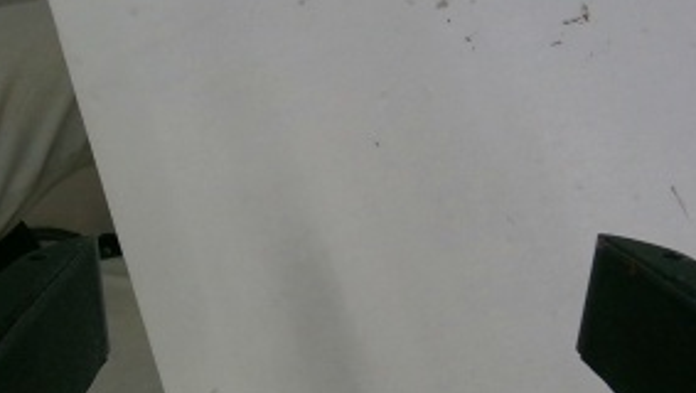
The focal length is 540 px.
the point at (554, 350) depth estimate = 22.5 cm
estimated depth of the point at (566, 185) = 24.6 cm
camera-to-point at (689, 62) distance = 26.7 cm
